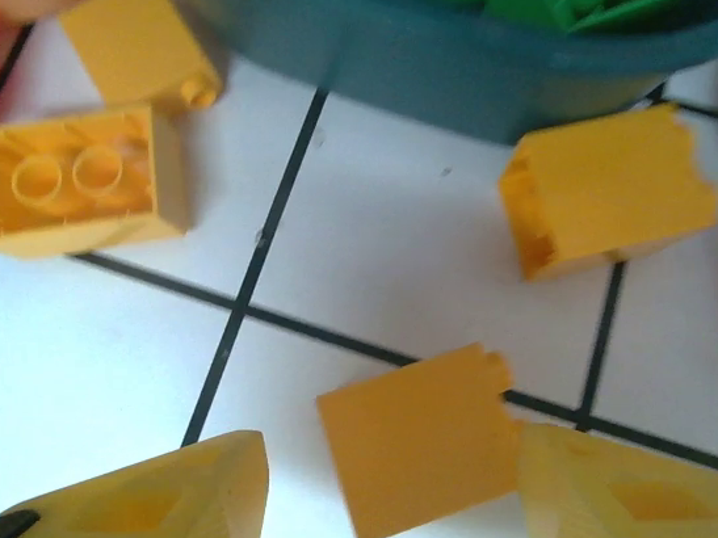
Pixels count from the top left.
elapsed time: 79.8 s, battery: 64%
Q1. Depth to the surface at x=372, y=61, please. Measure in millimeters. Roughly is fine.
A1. Approx. 117 mm.

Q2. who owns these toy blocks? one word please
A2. unknown

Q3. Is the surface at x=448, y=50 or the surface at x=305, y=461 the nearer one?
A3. The surface at x=448, y=50.

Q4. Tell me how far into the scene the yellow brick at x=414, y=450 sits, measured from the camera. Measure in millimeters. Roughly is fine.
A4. Approx. 115 mm.

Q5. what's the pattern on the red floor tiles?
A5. the tiles are white, not red

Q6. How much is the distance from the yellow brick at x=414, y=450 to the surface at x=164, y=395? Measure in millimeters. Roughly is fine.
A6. Approx. 73 mm.

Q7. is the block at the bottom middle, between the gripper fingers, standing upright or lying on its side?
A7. lying on its side

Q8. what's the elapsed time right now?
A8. the elapsed time is 79.8 s.

